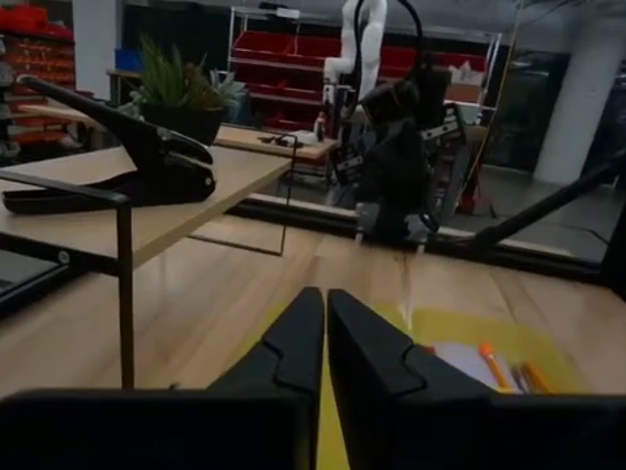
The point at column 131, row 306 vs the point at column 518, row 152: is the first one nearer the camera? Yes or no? yes
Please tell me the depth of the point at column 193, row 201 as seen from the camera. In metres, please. 0.35 m
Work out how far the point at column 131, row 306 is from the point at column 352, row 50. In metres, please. 2.29 m
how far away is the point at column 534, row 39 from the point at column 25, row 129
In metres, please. 4.67 m
